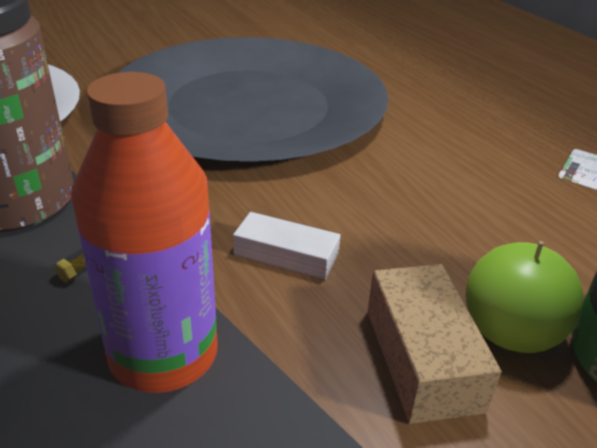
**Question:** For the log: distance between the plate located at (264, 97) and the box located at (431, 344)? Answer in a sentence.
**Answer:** The real-world distance between the plate located at (264, 97) and the box located at (431, 344) is approximately 34.0cm.

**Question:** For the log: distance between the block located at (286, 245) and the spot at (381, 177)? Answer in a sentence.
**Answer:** The real-world distance between the block located at (286, 245) and the spot at (381, 177) is approximately 13.0cm.

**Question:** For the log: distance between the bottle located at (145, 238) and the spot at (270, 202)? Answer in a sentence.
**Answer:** The real-world distance between the bottle located at (145, 238) and the spot at (270, 202) is approximately 20.1cm.

